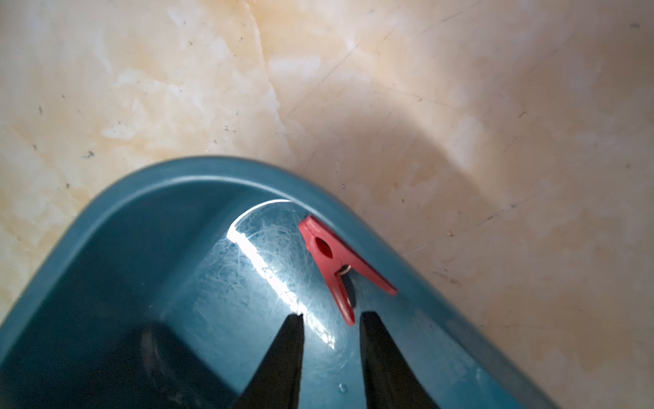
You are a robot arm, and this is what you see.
Using the gripper's own axes, the move from the fingertips to the red clothespin at 335,257 is 0.3 centimeters to the right, 1.8 centimeters up and 2.2 centimeters forward.
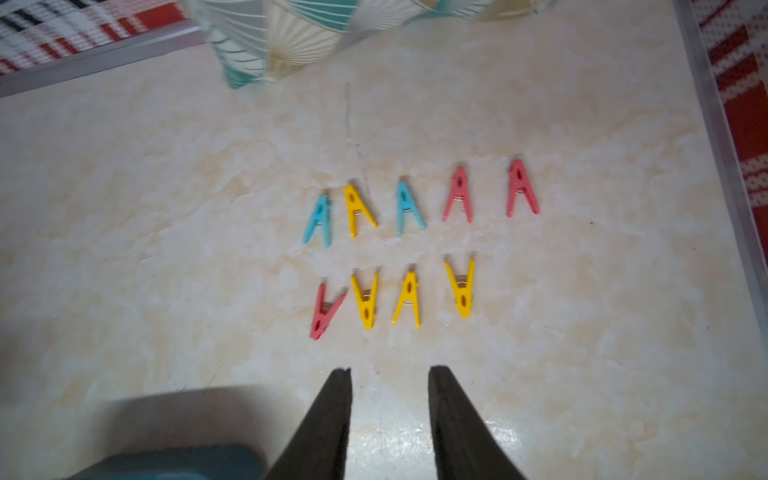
Using the gripper's own axes, the move from the fingertips to the red clothespin at 518,175 is 13.9 centimeters to the right, 1.5 centimeters up and 22.0 centimeters forward.
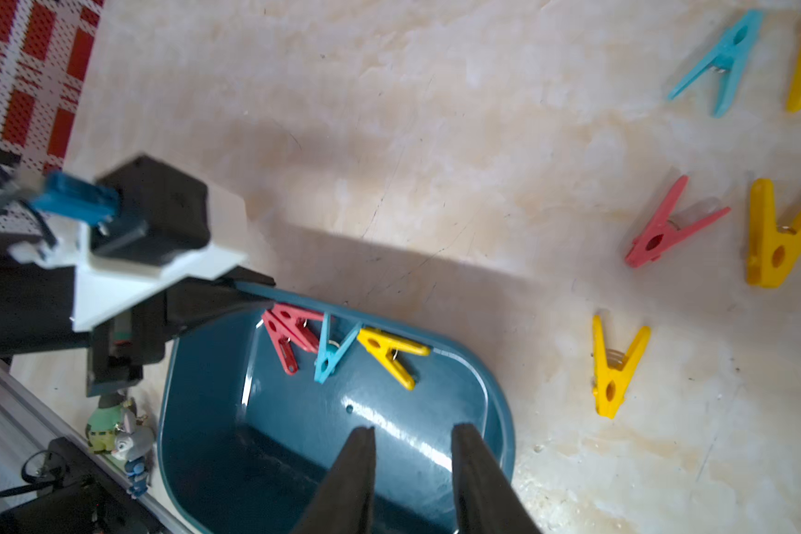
Using the gripper's own axes, the move from the fingertips to the yellow clothespin at 775,246 is 19.7 centimeters to the right, 2.6 centimeters up and 9.5 centimeters forward.
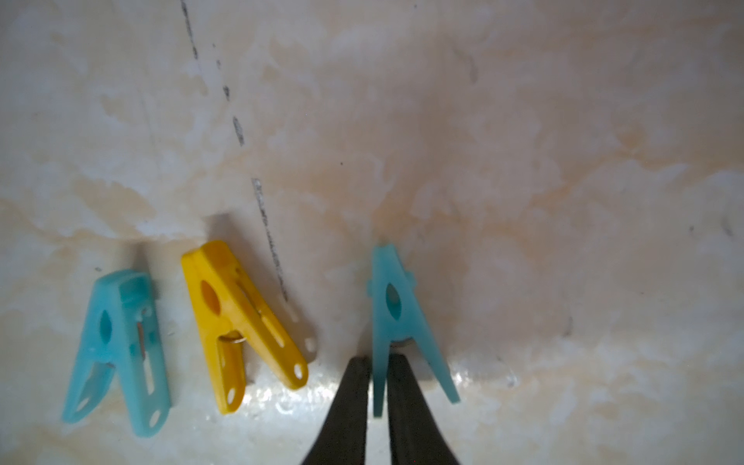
Using the gripper's own axes, the move from the fingertips to the teal clothespin at 120,336 is 8.6 centimeters to the left, 1.8 centimeters up and 0.0 centimeters forward.
